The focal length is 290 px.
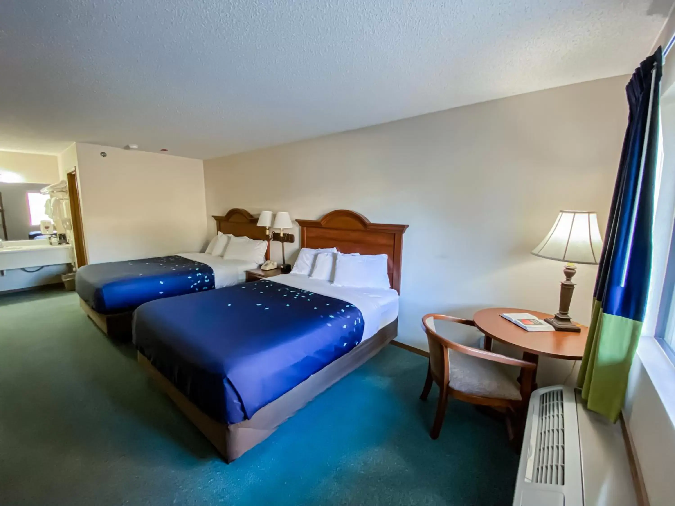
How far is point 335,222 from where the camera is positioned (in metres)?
3.40

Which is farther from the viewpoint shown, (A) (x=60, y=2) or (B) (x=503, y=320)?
(B) (x=503, y=320)

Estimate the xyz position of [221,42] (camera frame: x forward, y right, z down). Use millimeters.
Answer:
(1540, -616, -1114)

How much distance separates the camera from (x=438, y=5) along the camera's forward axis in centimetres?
126

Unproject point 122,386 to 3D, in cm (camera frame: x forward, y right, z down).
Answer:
(230, -170, 106)

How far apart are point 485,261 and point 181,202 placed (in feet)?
16.0

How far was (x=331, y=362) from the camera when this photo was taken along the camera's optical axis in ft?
7.04

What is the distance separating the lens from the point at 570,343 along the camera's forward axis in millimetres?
1720

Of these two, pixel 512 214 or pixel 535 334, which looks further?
pixel 512 214

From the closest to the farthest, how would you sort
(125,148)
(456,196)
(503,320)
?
(503,320), (456,196), (125,148)

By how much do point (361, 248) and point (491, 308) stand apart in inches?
56.3

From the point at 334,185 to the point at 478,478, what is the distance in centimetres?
284

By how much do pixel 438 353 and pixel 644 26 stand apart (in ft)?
6.40

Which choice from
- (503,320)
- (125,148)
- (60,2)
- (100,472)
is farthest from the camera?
(125,148)

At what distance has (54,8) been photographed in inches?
50.8

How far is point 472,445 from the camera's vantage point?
179 cm

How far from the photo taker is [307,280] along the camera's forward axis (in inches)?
124

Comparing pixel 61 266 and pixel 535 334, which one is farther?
pixel 61 266

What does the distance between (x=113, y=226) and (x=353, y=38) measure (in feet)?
14.9

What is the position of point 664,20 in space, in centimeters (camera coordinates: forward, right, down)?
(134, 150, -107)

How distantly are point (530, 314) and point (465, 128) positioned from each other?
1589 millimetres

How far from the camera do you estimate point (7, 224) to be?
4.57 m

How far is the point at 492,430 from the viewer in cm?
192
